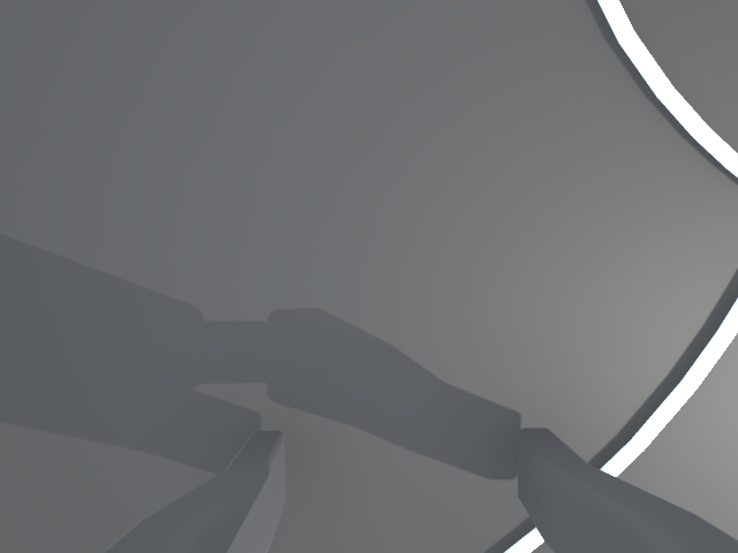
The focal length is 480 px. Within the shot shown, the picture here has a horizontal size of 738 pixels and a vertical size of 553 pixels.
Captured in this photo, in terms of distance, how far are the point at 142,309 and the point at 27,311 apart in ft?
0.117

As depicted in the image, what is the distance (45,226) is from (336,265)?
8.8cm

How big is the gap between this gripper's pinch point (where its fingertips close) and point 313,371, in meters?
0.039

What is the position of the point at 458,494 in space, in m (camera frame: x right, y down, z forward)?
(0.029, 0.070, 0.152)

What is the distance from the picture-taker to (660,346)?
14.6cm

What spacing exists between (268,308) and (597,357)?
103mm

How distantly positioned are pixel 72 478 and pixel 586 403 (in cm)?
16.5

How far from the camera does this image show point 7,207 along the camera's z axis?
14.3 cm

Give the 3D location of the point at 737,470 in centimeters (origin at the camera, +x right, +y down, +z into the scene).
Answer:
(11.7, 6.2, 15.1)

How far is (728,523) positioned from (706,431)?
0.032m

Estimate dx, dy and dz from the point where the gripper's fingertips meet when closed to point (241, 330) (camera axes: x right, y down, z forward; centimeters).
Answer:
(-4.9, -4.1, 0.3)

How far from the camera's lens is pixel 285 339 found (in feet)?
0.482

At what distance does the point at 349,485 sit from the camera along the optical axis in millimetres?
152

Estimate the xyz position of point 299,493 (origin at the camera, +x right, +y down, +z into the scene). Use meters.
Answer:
(-0.022, 0.070, 0.152)

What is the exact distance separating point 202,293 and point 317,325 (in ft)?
0.120

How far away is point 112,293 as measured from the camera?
14.6 cm

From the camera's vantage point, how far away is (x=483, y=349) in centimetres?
14.7

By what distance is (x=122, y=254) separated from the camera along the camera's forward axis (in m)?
0.144

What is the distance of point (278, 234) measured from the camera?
0.143m

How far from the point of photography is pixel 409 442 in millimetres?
150
